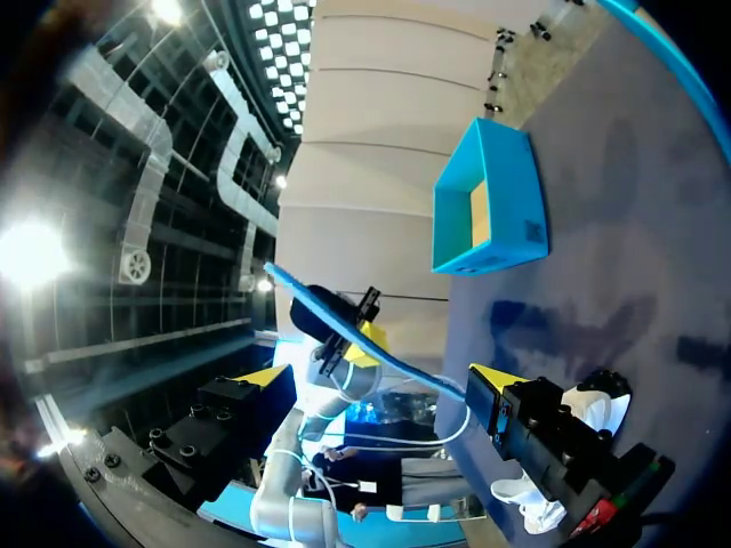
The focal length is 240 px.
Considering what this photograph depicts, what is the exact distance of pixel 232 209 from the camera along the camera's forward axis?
478.1 centimetres

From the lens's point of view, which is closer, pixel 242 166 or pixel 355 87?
pixel 355 87

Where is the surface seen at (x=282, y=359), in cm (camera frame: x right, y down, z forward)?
(-80.6, 63.6, 176.4)

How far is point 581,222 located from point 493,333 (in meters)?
0.372

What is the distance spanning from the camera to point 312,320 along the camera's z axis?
30.8 centimetres

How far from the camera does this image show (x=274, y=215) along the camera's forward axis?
619.1cm

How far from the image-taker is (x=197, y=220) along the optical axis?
380.8 cm

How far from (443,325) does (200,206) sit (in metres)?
5.060

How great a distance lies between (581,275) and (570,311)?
0.208 feet

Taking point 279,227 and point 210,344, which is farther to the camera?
point 210,344

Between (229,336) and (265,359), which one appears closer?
(229,336)

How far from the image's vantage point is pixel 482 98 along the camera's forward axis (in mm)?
1734

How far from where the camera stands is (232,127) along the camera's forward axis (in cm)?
380.2

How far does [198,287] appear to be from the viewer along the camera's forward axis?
419.5cm

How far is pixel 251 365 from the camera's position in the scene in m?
5.984

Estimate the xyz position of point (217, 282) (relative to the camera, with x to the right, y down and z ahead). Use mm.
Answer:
(-4000, 45, 4872)

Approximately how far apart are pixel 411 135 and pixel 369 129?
0.405 m
